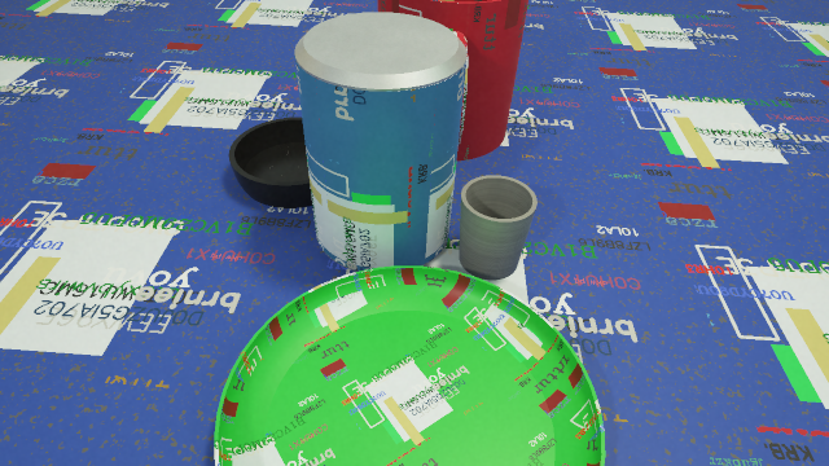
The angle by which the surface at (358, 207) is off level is 90 degrees.
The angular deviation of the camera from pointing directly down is 48 degrees.
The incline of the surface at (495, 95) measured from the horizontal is 89 degrees.
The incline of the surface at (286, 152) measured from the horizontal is 0 degrees.
